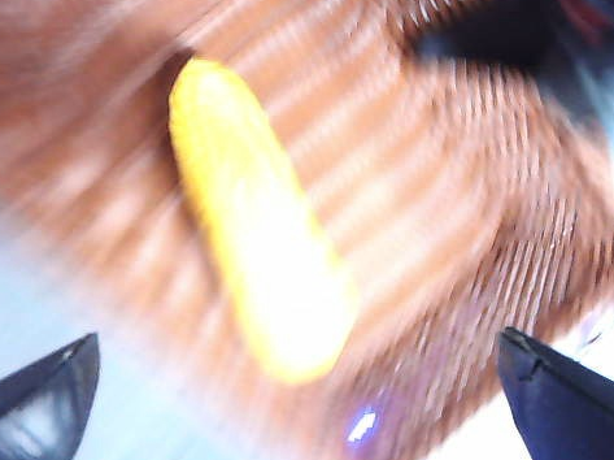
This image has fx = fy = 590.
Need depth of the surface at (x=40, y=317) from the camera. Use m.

0.298

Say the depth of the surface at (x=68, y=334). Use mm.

303

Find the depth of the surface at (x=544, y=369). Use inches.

4.3

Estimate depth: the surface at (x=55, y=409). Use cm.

10.7

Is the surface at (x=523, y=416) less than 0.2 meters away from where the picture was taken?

yes

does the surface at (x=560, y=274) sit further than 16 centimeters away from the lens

yes

